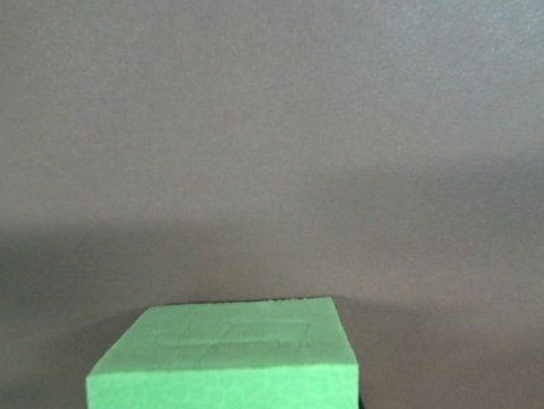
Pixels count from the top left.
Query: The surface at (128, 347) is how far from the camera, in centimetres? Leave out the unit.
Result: 13.0
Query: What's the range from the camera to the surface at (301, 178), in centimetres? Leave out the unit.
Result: 17.1
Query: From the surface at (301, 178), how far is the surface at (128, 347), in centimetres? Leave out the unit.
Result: 7.6
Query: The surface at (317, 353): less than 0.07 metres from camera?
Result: no
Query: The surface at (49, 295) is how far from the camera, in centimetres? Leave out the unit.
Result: 18.1
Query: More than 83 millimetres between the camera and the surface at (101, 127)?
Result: yes
